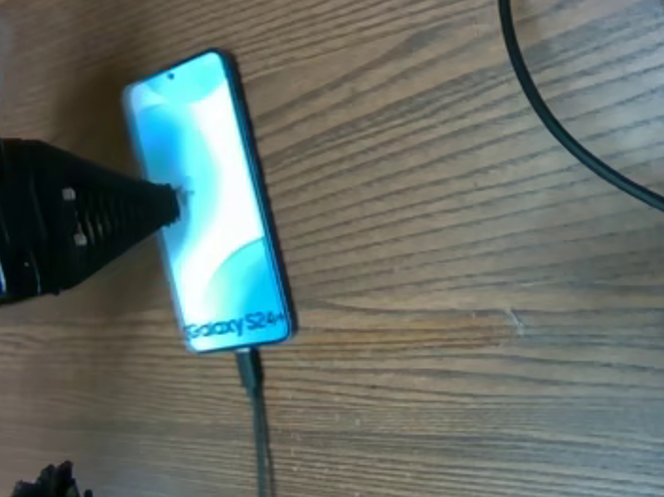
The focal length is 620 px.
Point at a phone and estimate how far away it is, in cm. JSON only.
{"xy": [188, 116], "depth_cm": 33.3}
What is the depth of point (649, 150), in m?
0.245
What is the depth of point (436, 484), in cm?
31.7
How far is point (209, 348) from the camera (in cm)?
35.8
